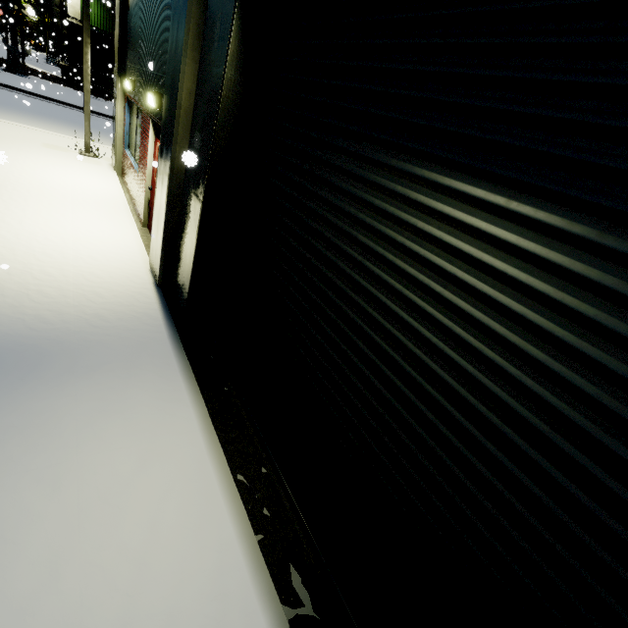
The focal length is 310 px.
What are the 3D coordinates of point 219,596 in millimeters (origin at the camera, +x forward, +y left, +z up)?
(2381, 718, -2139)

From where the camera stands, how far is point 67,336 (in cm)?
402

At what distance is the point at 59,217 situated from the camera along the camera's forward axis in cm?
667

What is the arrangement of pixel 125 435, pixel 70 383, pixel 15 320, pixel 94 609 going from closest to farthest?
pixel 94 609 → pixel 125 435 → pixel 70 383 → pixel 15 320

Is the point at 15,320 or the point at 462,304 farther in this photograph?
the point at 15,320

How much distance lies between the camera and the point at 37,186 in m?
7.63

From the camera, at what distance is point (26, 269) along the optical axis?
4.86 metres

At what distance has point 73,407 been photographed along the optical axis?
3232mm

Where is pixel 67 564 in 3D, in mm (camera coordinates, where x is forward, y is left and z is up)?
(2250, 1768, -1796)

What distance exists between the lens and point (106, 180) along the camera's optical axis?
976 cm

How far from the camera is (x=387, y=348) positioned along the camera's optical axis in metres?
2.20

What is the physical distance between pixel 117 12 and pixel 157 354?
1121 cm

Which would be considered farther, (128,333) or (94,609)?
(128,333)

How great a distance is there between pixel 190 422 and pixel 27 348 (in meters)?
2.11

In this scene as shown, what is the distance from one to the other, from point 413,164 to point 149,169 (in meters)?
7.36

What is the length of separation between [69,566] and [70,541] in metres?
0.18

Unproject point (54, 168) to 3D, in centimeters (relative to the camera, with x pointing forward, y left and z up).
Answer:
(912, 754, 423)

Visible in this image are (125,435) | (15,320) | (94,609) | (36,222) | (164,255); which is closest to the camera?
(94,609)

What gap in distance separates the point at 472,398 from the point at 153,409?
10.7ft

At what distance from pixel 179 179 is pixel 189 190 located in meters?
0.37

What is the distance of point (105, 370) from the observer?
3.75 m

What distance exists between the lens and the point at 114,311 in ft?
15.4
